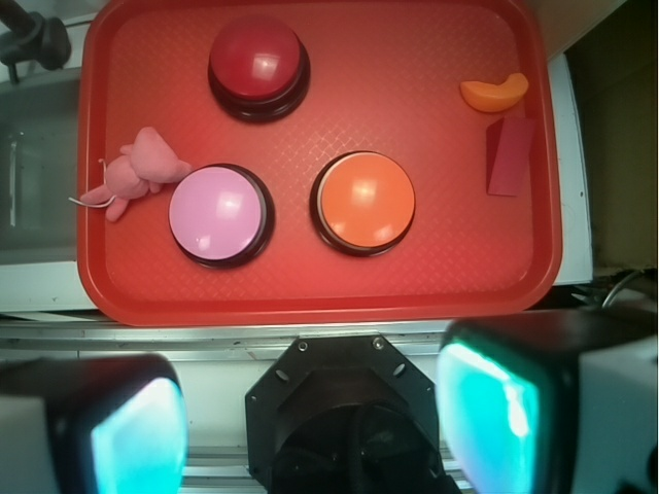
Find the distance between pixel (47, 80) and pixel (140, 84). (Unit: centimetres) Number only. 9.3
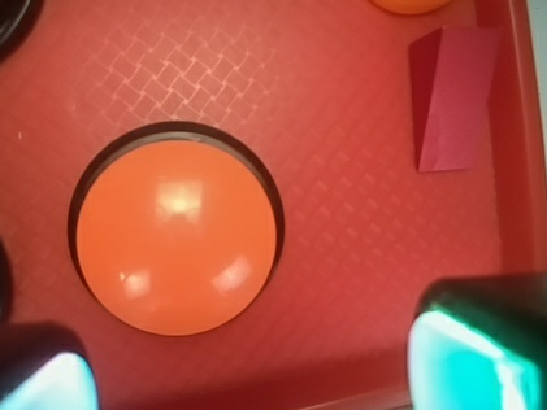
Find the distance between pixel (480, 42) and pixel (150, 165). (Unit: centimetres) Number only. 14.7
